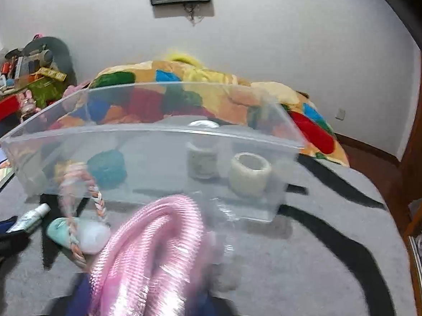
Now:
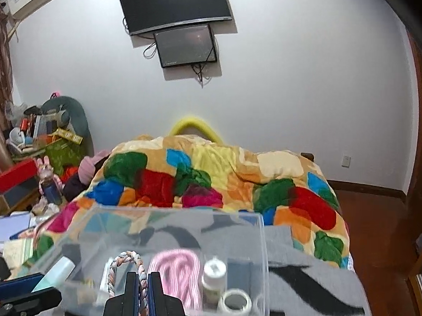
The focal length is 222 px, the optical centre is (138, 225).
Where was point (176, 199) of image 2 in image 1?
[166, 116]
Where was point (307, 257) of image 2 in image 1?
hidden
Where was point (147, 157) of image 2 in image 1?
[135, 76]
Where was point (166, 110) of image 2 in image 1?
[155, 46]
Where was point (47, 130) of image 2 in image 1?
[29, 70]
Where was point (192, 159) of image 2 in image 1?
[182, 81]
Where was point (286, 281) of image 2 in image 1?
[301, 164]
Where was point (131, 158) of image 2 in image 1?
[118, 77]
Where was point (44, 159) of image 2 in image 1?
[26, 93]
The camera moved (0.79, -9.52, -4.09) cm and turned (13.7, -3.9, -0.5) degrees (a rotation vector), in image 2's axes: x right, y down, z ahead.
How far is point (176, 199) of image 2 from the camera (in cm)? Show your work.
Same point in image 1: (166, 116)
Lens distortion: too large to triangulate
Depth ≈ 73.8 cm
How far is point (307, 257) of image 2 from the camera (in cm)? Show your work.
Same point in image 1: hidden, so can't triangulate
Depth ≈ 30.4 cm
